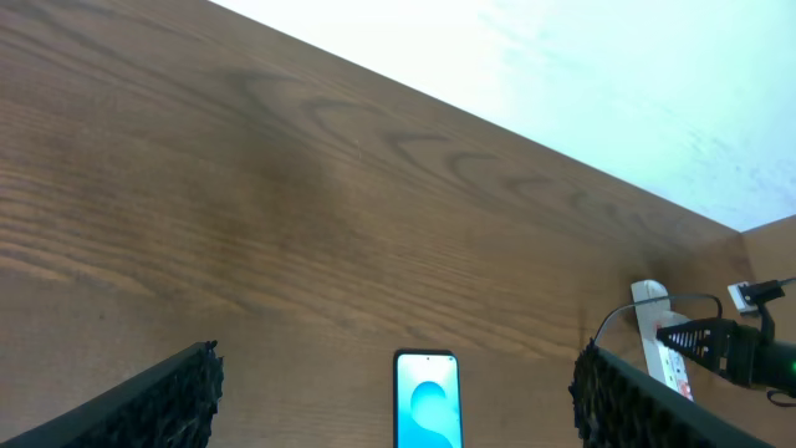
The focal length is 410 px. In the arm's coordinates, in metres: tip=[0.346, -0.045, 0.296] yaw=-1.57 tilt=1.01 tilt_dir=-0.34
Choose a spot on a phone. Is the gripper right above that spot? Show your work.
Phone: pixel (427, 403)
Going straight down, the gripper lands at: (226, 406)
Error right in the picture ≈ 0.190 m
Error up in the picture ≈ 0.008 m
Picture right, in the arm's axes = (cos(yaw), sin(yaw)) = (cos(-1.57), sin(-1.57)) = (0.001, -1.000)
Picture up, in the arm's axes = (-sin(yaw), cos(yaw)) = (1.000, 0.001)
Move = error right × picture right + error up × picture up = 0.190 × (0.001, -1.000) + 0.008 × (1.000, 0.001) = (0.008, -0.190) m
New position = tip + move = (0.346, -0.045) + (0.008, -0.190) = (0.354, -0.235) m
Distance to move = √(0.008² + (-0.190)²) = 0.190 m
Lined up (within 0.02 m)? 0.190 ≥ 0.02, so no
